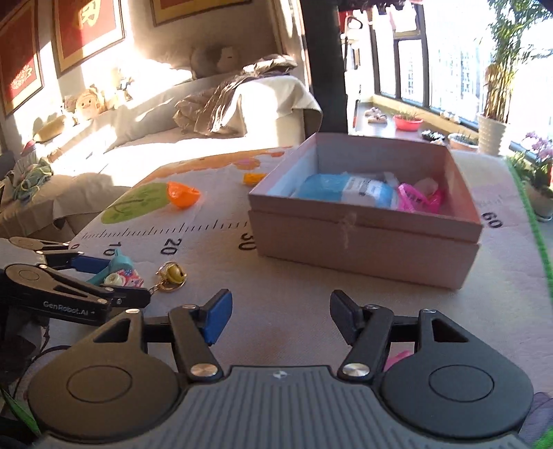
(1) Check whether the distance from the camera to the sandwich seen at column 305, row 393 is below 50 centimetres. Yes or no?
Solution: There isn't a sandwich in this view.
(2) Let me know the depth of the surface at column 207, row 266.
Solution: ~25.7 centimetres
(3) Which one's further back, the surface at column 369, row 241 or the surface at column 306, row 73?
Solution: the surface at column 306, row 73
(4) Where in the image do you see a blue pack, and how far from the camera (in centimeters)?
Solution: column 346, row 190, 25.1 centimetres
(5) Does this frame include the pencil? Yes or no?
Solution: no
(6) Give a pixel on an open cardboard box, and its distance along the optical axis in centimeters.
Solution: column 366, row 238, 19.2 centimetres
